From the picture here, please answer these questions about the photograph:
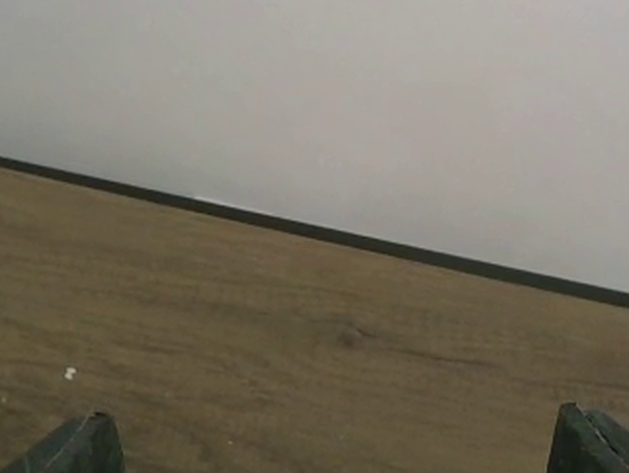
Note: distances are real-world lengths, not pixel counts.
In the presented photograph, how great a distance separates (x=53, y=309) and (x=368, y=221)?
0.819ft

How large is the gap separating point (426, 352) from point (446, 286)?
70mm

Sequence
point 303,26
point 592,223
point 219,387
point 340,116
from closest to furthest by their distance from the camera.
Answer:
point 219,387, point 303,26, point 340,116, point 592,223

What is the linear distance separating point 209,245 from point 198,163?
0.241 ft

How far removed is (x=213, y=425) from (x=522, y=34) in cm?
31.6

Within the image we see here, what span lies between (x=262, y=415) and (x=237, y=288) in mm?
104

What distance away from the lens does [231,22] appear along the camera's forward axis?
0.516m

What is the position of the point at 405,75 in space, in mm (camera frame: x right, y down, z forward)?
(64, -113, 529)

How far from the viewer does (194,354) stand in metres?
0.491

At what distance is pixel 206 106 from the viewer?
56.4 cm

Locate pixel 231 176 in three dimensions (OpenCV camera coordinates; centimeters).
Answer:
(-6.5, -4.8, 60.5)

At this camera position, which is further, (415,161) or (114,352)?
(415,161)

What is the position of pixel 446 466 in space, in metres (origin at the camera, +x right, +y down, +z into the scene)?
(0.079, 0.137, 0.466)

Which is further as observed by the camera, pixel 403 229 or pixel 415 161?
pixel 403 229

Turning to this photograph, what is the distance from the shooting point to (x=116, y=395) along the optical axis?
0.459 meters

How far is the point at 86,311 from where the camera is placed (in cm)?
50.1

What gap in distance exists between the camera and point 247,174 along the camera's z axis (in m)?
0.602

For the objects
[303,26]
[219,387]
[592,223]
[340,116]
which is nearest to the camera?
[219,387]

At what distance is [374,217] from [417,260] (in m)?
0.050

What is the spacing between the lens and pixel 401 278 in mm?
579

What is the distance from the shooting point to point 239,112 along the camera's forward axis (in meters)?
0.565

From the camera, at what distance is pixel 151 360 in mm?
483

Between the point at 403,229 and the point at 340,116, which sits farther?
the point at 403,229
